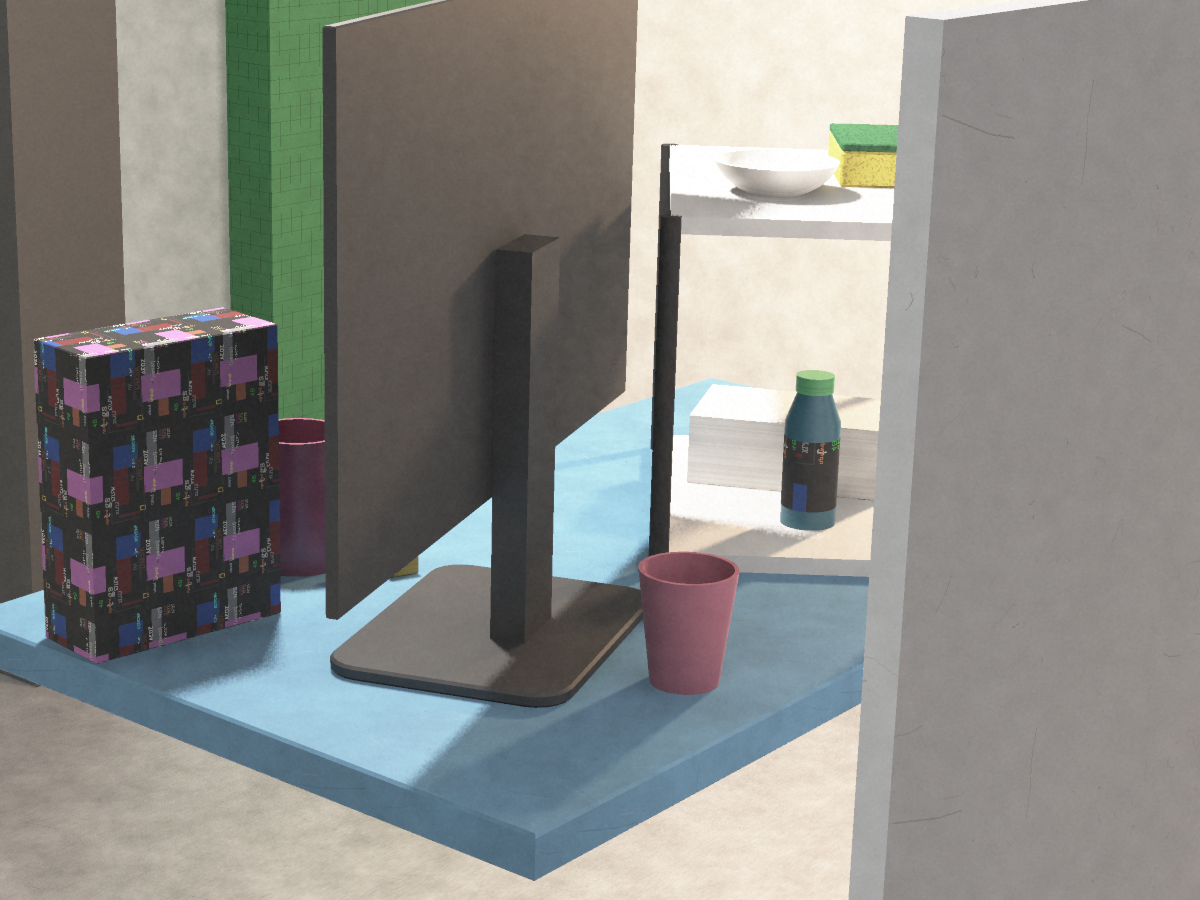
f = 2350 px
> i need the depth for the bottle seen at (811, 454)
1.81 meters
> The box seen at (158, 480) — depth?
1.56 meters
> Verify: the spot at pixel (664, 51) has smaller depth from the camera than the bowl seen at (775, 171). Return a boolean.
false
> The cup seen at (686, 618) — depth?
1.52 meters
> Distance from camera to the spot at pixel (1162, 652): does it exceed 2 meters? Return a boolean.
false
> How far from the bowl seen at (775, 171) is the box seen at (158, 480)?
0.52 meters
